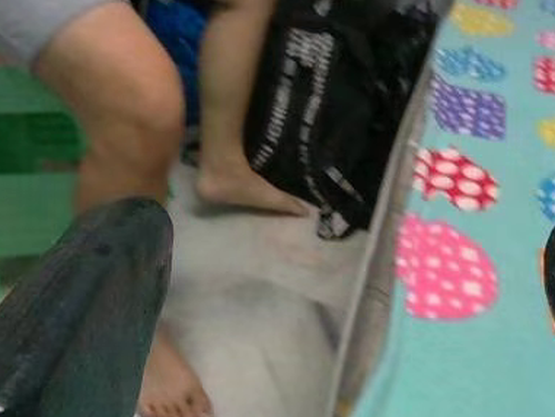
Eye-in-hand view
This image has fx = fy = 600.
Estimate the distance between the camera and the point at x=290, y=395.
92.7 cm.
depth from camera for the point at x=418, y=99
86.7 cm.
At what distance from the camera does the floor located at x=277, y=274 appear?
112.3 cm.
